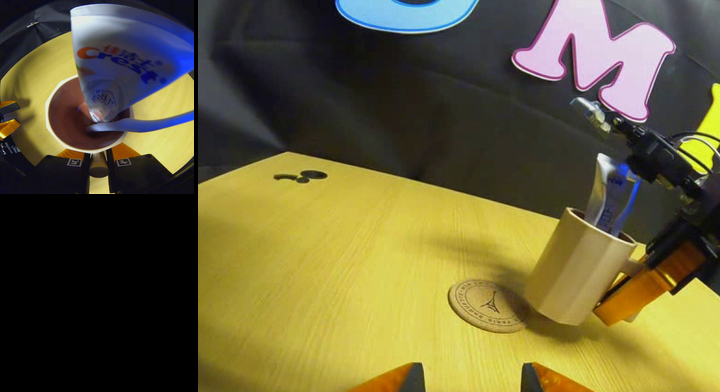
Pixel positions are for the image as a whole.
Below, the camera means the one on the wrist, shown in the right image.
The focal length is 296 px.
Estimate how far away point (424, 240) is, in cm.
41.0
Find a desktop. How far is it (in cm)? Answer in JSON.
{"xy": [259, 285], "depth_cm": 20.2}
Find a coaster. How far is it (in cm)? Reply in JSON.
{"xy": [488, 307], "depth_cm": 30.5}
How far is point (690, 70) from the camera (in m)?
0.489
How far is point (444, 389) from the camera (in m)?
0.187
